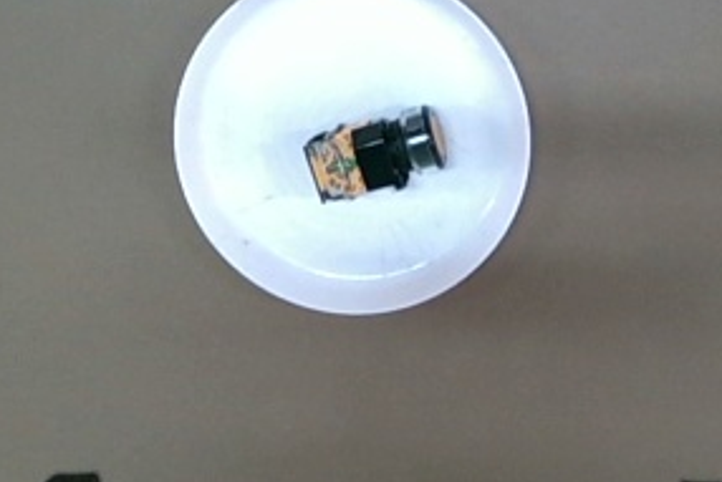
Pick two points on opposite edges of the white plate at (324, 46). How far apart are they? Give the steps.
Actual span ~ 18.5 cm
Edge pixels: (175, 137), (528, 137)
Apparent span = 528 - 175 = 353 px
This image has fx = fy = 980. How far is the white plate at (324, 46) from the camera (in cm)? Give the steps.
Depth = focal length * actual span / apparent span = 980 * 18.5 / 353 = 51.4 cm
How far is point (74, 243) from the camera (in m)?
0.539
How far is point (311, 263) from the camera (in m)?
0.532
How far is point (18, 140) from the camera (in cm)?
52.9
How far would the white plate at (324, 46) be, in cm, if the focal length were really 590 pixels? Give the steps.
Depth = focal length * actual span / apparent span = 590 * 18.5 / 353 = 30.9 cm
